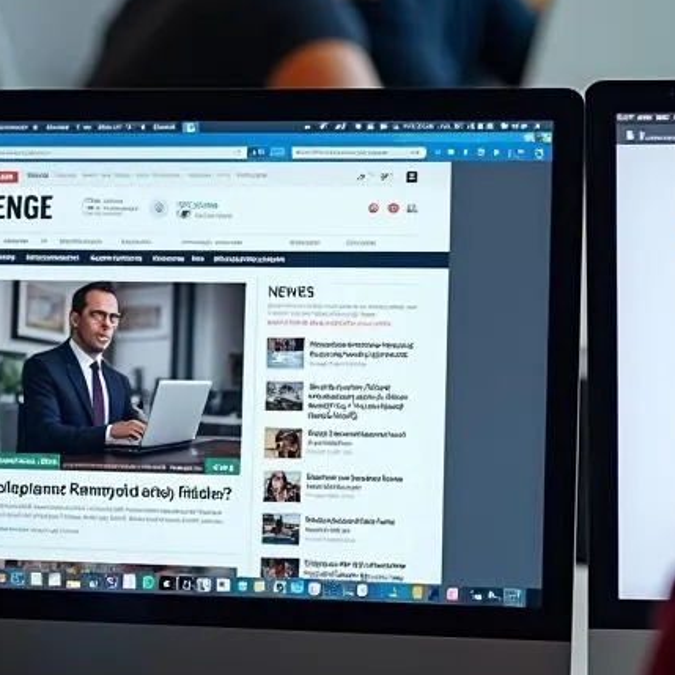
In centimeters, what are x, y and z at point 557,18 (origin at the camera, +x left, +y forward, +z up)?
(-25, 300, 36)

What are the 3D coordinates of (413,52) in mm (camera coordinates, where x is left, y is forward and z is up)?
(-110, 3820, 415)

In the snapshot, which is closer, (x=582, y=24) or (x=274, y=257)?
(x=274, y=257)

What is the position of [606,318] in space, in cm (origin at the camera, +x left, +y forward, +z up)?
(-16, 156, 1)

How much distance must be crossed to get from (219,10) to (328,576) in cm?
157

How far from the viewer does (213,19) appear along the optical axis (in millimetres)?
3022

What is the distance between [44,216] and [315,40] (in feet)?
4.70

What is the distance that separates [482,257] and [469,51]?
8.82ft

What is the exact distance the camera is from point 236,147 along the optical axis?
156 centimetres

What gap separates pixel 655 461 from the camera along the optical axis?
1558 mm

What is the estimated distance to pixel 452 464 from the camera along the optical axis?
60.5 inches

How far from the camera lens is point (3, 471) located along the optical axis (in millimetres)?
1580

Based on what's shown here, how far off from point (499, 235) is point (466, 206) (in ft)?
0.08

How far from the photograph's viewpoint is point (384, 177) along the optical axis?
1.55 meters

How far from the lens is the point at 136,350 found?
1.56m

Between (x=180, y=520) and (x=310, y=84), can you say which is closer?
(x=180, y=520)

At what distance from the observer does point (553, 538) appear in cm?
152

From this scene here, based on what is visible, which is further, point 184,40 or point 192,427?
point 184,40

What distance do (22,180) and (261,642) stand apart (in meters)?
0.31

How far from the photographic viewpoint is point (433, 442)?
154 cm

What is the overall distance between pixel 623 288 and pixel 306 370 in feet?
0.64
